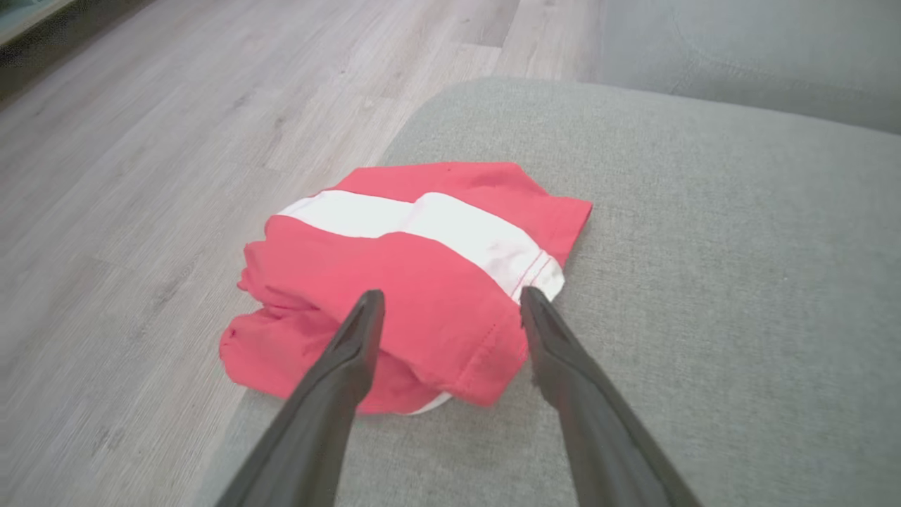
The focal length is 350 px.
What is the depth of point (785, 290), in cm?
17.6
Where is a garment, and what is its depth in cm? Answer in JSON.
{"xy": [422, 282], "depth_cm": 14.9}
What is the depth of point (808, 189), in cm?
21.2
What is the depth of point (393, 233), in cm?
17.6
